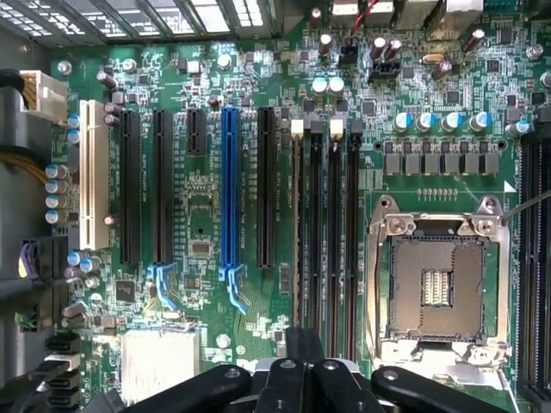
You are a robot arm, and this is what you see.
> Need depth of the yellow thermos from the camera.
not in the image
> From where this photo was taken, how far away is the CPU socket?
18.8 cm
